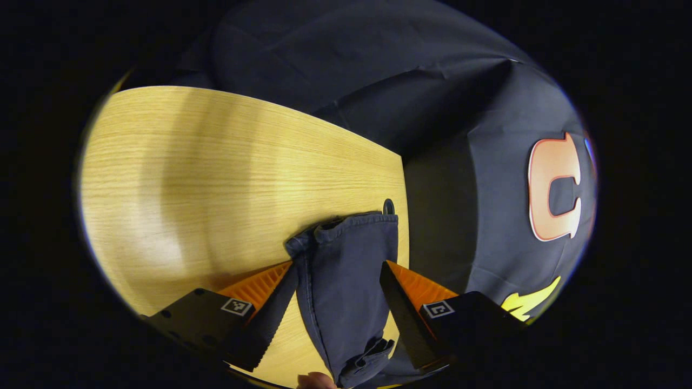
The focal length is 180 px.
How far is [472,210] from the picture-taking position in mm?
299

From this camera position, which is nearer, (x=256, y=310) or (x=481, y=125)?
(x=256, y=310)

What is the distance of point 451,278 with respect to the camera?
32.1 centimetres

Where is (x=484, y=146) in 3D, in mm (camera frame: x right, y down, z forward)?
(300, -127, 269)

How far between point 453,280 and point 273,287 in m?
0.421

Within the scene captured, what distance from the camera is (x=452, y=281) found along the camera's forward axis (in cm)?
31.9

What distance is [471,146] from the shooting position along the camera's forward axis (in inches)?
11.43

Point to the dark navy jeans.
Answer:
(346, 270)

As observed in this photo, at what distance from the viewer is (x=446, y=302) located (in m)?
0.063

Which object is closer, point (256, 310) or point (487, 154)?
point (256, 310)

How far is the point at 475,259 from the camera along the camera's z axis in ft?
0.938

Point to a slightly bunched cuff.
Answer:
(340,227)

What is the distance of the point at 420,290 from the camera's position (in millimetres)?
87

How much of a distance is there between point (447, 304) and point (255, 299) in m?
0.102

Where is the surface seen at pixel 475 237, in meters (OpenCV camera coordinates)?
(0.284, 0.100, 0.290)

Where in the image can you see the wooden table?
[216, 178]

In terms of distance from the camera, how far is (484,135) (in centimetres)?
26.4

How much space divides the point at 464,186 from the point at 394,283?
12.83 inches
